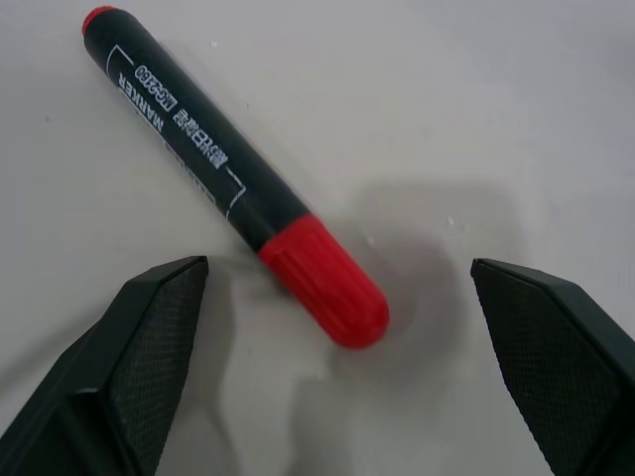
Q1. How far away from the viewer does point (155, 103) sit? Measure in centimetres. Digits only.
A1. 9.7

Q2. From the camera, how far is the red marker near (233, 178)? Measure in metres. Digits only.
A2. 0.094

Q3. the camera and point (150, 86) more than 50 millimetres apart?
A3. Yes.

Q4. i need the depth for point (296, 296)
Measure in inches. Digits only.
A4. 3.6

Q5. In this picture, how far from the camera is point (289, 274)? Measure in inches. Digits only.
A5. 3.6

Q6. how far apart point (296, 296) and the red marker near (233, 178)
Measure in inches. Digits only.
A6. 1.2

